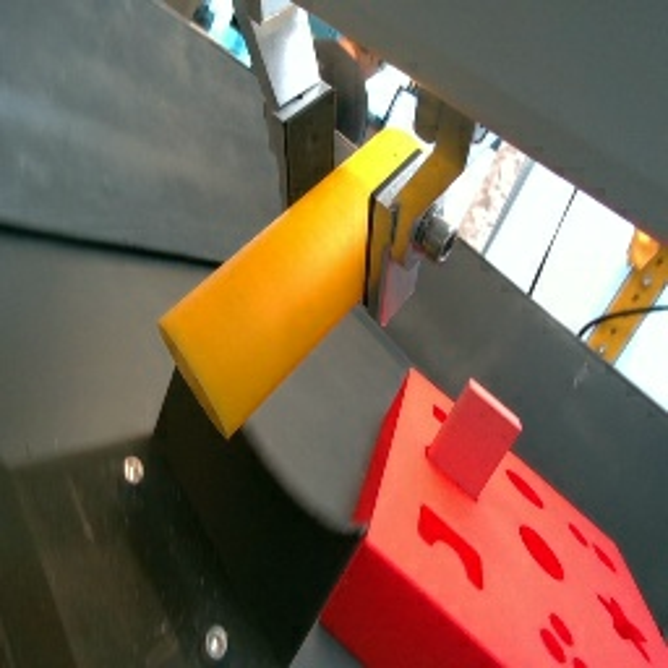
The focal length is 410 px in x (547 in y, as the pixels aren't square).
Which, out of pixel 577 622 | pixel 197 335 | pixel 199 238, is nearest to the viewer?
pixel 197 335

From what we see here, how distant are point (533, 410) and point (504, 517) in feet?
0.839

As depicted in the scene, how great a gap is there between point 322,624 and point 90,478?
129 millimetres

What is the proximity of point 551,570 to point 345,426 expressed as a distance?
17.8 centimetres

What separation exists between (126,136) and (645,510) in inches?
24.08

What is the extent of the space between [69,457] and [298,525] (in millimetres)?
114

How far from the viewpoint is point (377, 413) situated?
421 millimetres

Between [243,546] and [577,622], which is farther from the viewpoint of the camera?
[577,622]

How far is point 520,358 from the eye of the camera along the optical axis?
20.71 inches

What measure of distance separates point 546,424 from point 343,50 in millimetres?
1762

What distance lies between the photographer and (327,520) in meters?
0.166

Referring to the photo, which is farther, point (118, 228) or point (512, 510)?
point (118, 228)

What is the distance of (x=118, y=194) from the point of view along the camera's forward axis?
356 millimetres

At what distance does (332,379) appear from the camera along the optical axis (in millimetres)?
417

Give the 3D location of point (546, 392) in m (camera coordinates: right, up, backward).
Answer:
(0.276, -0.055, -0.507)

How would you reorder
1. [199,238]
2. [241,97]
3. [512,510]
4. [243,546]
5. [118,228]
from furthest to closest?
[241,97]
[199,238]
[118,228]
[512,510]
[243,546]

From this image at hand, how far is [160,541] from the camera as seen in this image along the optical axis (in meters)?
0.189

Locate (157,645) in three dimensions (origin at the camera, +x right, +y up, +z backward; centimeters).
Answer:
(-6.7, -9.3, -15.9)

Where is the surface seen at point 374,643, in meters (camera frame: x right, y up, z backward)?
(0.025, -0.119, -0.207)

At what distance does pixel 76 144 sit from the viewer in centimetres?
33.1

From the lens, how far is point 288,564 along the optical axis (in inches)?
6.95

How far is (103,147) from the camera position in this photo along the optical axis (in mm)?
350

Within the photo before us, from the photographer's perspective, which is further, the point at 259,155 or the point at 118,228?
the point at 259,155
